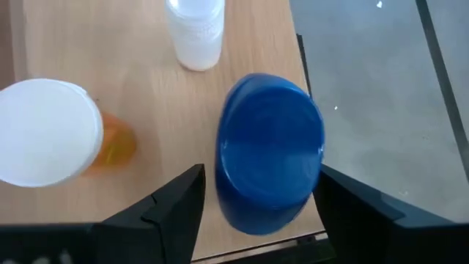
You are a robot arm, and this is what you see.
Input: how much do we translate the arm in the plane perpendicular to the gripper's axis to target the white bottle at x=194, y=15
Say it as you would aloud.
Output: left: thirty-three millimetres / up: sixty-eight millimetres
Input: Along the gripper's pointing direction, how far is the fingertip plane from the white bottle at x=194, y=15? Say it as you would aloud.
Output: thirty-three millimetres
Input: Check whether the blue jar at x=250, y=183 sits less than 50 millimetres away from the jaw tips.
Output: yes
